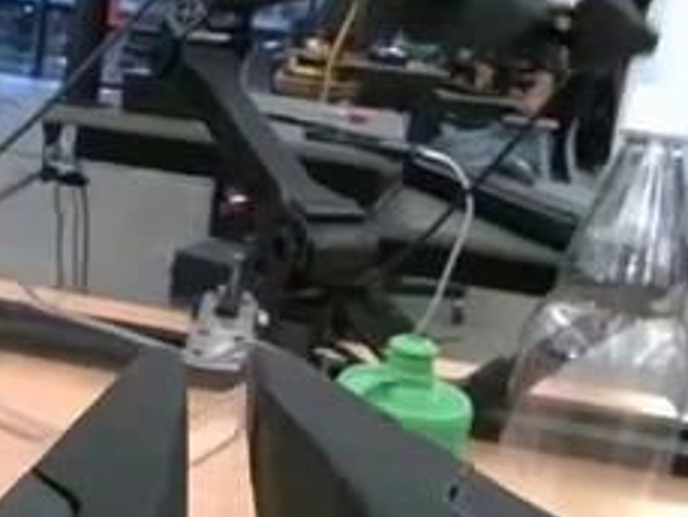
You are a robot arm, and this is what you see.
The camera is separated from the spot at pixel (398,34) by 57.3 centimetres.
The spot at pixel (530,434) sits 56.6 centimetres from the camera.
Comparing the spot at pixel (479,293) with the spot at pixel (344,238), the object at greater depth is the spot at pixel (479,293).
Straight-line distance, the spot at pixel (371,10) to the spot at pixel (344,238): 25.2 centimetres.
